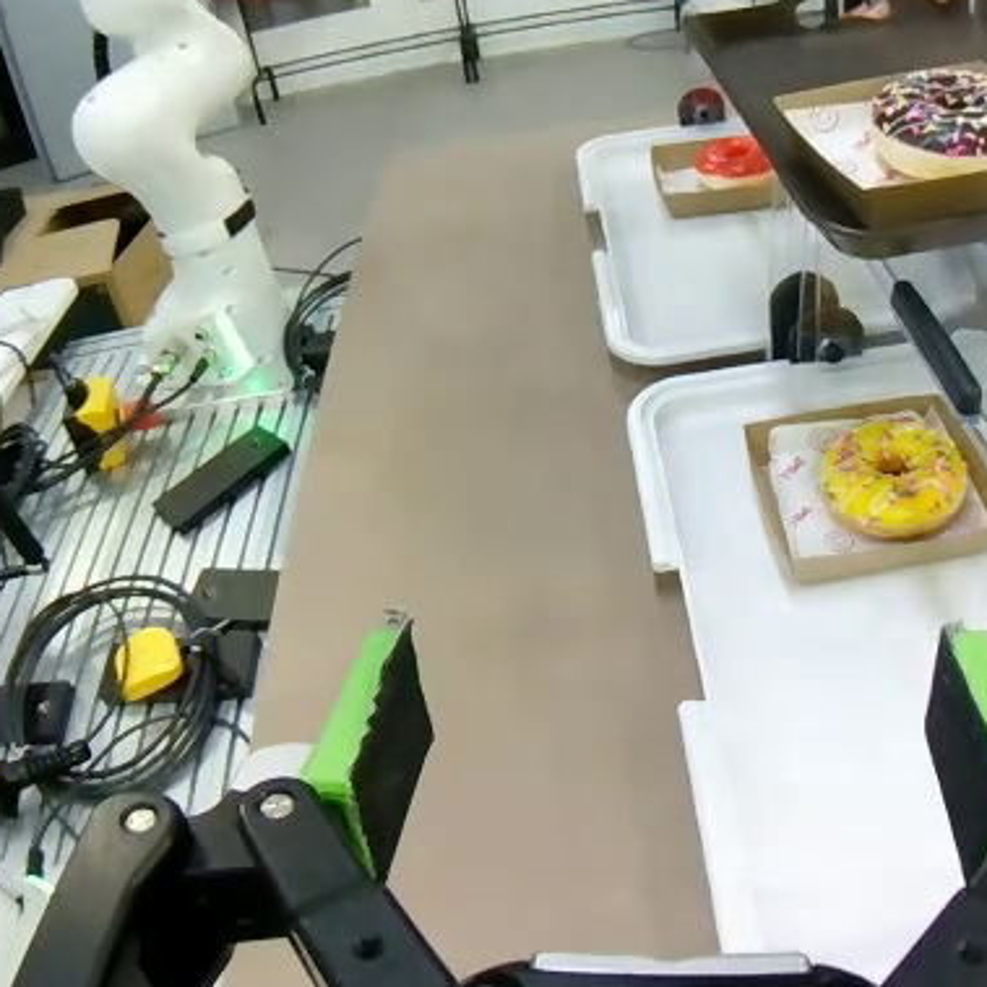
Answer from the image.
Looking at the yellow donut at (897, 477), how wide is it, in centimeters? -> Looks like 9.4 centimeters.
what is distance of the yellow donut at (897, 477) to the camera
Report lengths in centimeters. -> Depth: 57.8 centimeters.
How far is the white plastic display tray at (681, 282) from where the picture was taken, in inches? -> It's 33.1 inches away.
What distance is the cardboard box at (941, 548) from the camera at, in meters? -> Approximately 0.548 meters.
